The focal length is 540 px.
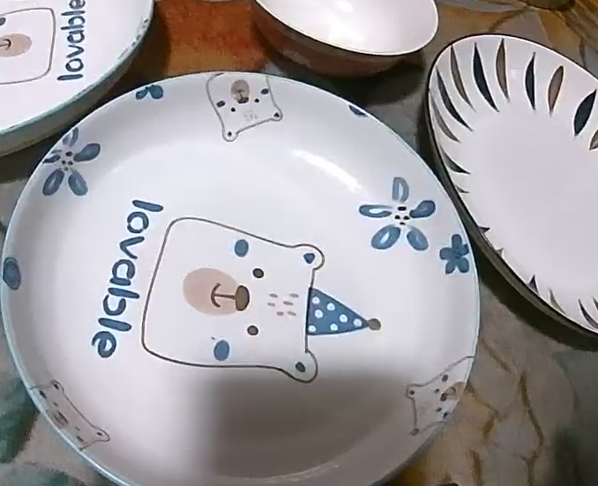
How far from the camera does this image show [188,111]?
9.45 inches

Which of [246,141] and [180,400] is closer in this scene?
[180,400]

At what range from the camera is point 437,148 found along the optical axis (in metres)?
0.253

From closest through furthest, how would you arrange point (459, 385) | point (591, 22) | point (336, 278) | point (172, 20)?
point (459, 385)
point (336, 278)
point (172, 20)
point (591, 22)

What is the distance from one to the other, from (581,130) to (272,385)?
0.904 feet

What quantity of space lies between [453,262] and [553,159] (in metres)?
0.148

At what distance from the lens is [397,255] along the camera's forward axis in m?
0.242

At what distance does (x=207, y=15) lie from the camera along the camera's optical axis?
31.1 cm

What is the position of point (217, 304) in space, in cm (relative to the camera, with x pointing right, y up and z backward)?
(-3.3, -2.5, -21.9)

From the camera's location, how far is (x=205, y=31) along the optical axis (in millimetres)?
304

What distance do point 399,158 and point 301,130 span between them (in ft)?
0.157

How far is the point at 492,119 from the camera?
0.313 m

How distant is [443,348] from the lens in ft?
0.689

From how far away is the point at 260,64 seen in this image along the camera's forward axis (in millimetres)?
299

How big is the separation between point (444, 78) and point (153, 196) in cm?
17.5

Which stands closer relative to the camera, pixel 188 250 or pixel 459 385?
pixel 459 385

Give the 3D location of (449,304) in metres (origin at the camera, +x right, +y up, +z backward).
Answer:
(0.062, -0.023, -0.218)

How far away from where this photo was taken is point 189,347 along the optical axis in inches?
8.20

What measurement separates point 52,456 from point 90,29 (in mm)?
227

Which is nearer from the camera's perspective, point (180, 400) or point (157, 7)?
point (180, 400)

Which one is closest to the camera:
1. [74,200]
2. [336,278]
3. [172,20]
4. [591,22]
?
[74,200]

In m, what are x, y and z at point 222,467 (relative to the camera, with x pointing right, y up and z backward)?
(-0.027, -0.082, -0.188)

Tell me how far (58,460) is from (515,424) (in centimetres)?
20.5
